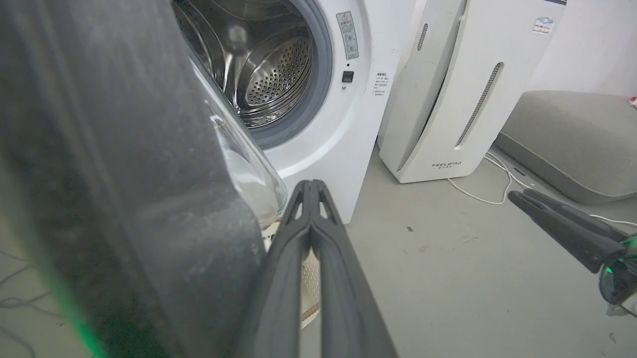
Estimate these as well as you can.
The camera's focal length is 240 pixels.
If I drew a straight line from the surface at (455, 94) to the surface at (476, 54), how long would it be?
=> 12.2 centimeters
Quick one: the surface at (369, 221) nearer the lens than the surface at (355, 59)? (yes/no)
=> No
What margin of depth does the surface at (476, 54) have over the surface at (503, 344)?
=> 12.1 centimeters
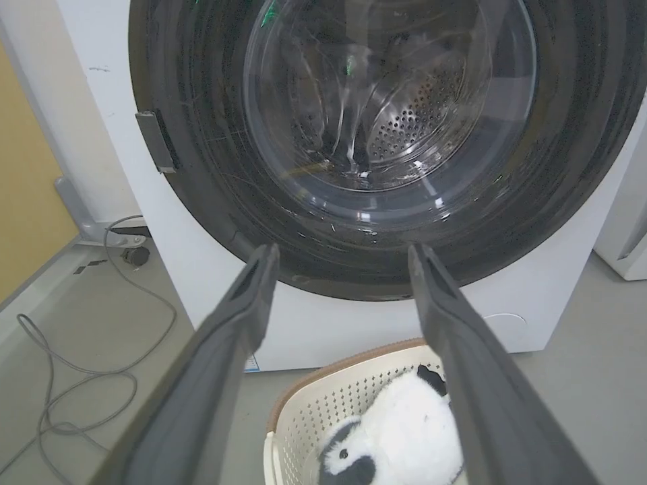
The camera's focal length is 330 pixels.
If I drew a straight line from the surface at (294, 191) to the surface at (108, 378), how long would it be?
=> 58.8 centimeters
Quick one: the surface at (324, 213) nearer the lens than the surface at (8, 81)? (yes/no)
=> Yes
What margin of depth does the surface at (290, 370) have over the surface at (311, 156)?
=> 22.5 centimeters
